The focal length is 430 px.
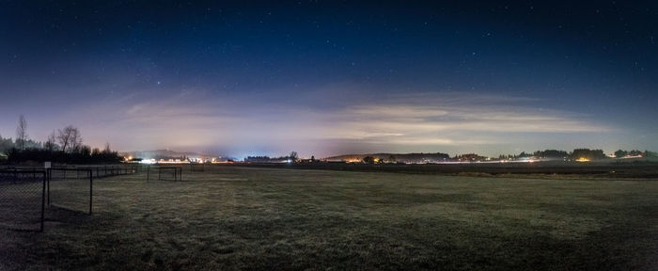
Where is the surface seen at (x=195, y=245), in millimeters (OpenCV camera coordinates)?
(-2837, 2319, 9211)

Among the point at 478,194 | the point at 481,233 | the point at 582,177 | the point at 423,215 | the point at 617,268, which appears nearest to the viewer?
the point at 617,268

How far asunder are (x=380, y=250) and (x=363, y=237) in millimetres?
1388

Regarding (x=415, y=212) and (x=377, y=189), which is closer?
(x=415, y=212)

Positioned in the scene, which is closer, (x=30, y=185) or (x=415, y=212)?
(x=415, y=212)

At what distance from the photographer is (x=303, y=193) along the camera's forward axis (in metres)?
23.2

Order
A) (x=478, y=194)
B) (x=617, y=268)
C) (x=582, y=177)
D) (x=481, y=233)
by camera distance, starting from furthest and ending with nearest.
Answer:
(x=582, y=177), (x=478, y=194), (x=481, y=233), (x=617, y=268)

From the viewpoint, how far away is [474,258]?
821 cm

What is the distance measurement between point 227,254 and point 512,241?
6235mm

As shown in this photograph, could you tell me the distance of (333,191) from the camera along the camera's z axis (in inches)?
973

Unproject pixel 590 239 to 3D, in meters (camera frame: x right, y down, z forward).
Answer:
(6.06, 2.40, 10.06)

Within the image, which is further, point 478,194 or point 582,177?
point 582,177

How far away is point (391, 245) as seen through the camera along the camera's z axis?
9.33m

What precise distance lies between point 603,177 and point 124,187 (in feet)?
146

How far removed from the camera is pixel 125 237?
9.89 metres

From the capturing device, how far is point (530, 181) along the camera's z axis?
36875mm

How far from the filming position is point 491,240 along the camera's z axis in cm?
989

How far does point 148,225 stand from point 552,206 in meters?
14.4

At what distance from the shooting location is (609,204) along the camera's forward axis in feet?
56.8

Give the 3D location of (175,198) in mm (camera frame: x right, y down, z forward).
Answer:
(-6896, 2805, 19516)

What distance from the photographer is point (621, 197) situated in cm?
2077

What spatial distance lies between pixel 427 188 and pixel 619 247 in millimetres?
18198

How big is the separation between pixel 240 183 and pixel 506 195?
1835 centimetres
